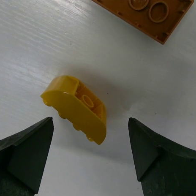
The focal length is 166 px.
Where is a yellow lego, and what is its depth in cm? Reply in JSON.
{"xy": [76, 107], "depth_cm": 12.3}
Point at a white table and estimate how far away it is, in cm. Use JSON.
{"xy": [8, 50], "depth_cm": 13.7}
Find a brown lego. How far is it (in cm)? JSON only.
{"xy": [143, 14], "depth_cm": 11.5}
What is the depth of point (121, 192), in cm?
21.8
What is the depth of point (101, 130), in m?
0.133
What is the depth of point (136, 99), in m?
0.154
